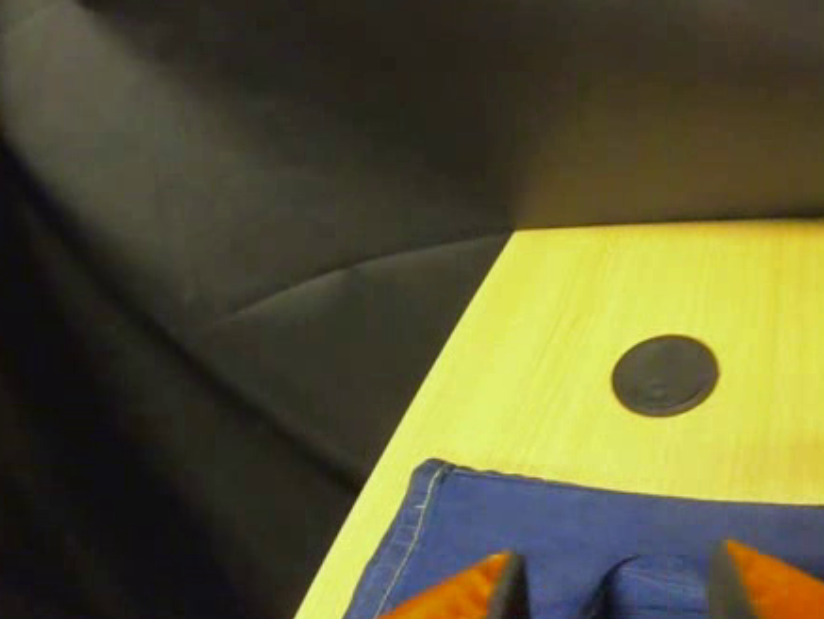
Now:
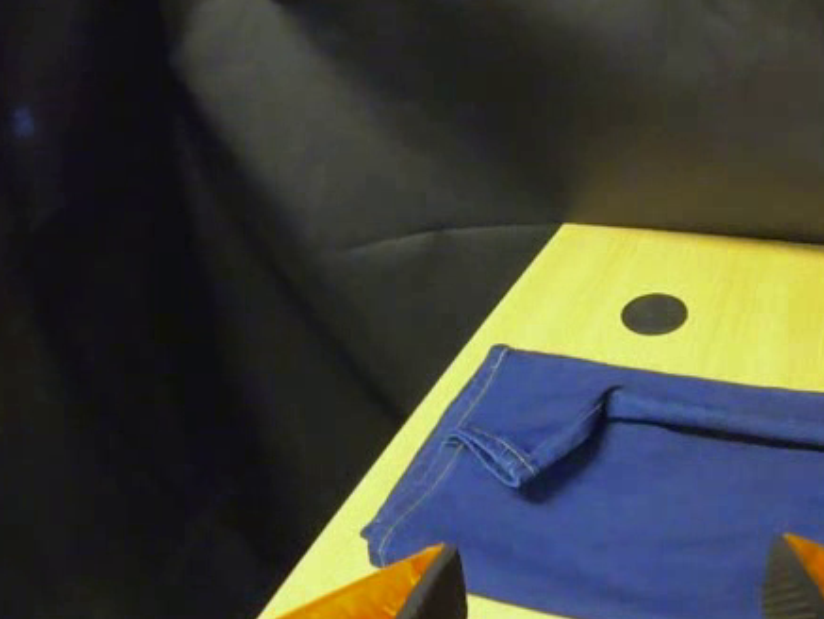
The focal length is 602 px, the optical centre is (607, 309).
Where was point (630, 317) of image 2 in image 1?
[627, 386]
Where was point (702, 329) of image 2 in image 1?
[748, 390]
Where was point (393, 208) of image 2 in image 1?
[280, 246]
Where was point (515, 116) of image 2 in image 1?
[399, 87]
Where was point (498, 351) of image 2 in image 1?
[431, 471]
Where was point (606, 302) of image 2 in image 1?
[586, 360]
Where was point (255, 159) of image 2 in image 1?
[108, 212]
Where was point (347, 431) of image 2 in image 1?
[309, 520]
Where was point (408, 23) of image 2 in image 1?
out of view
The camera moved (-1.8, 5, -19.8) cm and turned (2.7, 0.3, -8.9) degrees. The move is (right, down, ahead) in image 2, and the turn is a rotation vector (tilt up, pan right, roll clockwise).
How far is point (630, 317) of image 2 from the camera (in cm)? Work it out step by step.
Match in image 1: (627, 386)
Lens distortion: too large to triangulate
Depth ≈ 50.2 cm
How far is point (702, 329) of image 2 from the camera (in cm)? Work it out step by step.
Match in image 1: (748, 390)
Lens distortion: too large to triangulate
Depth ≈ 47.9 cm
